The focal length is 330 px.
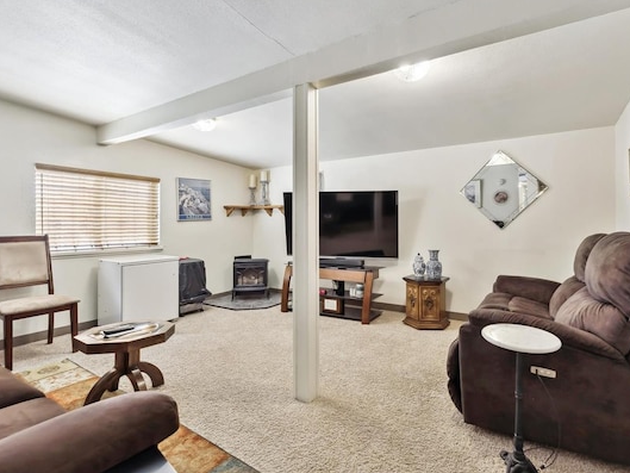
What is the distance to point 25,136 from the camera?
3434 mm

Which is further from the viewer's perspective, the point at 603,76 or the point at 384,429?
the point at 603,76

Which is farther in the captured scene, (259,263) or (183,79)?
(259,263)

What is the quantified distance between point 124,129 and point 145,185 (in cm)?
103

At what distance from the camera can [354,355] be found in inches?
115

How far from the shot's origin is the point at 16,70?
8.76 ft

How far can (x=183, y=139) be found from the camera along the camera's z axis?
14.5 feet

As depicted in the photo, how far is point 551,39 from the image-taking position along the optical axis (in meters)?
1.94

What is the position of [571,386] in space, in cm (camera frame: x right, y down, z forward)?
(124, 73, 151)

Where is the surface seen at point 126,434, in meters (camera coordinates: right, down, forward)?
(-0.46, 0.49, 0.87)

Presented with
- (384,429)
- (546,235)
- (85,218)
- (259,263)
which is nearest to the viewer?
(384,429)

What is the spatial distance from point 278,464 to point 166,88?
2.77 meters

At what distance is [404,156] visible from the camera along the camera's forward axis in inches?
165

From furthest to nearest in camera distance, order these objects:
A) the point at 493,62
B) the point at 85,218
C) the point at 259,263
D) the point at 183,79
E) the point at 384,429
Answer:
the point at 259,263
the point at 85,218
the point at 183,79
the point at 493,62
the point at 384,429

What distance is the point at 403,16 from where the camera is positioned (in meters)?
1.71

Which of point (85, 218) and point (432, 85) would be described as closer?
point (432, 85)

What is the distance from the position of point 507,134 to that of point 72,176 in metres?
4.74

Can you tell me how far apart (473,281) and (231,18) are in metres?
3.46

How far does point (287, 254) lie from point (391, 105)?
9.42 feet

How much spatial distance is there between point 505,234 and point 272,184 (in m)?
3.58

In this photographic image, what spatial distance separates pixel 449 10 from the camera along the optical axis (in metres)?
1.59

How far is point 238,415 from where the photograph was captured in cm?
206

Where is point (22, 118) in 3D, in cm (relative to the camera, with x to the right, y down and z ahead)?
(-279, -113, 340)
